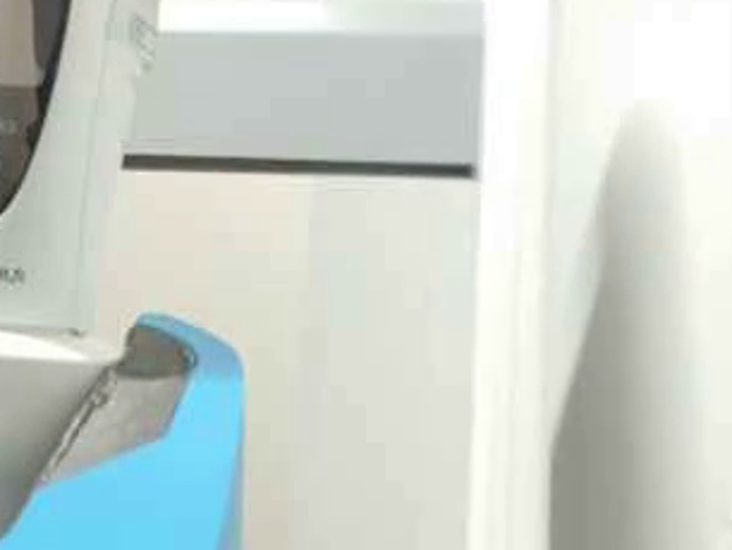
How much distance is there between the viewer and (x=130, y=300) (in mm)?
1134

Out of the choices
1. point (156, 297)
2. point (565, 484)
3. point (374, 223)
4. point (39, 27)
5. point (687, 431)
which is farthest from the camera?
point (156, 297)

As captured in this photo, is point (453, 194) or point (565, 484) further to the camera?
point (453, 194)

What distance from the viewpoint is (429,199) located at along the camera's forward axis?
0.436 m

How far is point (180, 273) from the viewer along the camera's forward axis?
1.126 metres

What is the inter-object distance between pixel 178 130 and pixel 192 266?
83.4 cm

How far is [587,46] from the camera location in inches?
13.62

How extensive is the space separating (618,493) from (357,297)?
20.4 cm

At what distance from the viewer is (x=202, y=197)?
1.113 metres

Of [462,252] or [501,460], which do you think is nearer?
[501,460]

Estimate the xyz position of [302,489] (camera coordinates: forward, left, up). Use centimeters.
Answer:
(56.5, 3.4, -11.6)

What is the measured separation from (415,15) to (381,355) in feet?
0.675

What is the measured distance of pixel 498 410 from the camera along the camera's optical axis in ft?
0.902

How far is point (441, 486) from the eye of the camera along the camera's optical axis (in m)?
0.412

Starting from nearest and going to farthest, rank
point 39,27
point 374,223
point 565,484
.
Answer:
point 39,27
point 565,484
point 374,223

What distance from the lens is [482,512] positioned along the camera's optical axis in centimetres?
27.1

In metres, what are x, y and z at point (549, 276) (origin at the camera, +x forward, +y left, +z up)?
(0.283, -0.049, 0.000)

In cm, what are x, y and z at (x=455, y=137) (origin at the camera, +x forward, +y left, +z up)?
(29.4, -2.5, 3.9)

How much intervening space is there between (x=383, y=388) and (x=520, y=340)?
19.9 centimetres

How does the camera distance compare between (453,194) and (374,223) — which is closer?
(453,194)

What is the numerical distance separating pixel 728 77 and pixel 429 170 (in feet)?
0.280

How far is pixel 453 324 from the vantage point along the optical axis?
0.410 metres

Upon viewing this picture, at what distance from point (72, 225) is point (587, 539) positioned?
0.260m
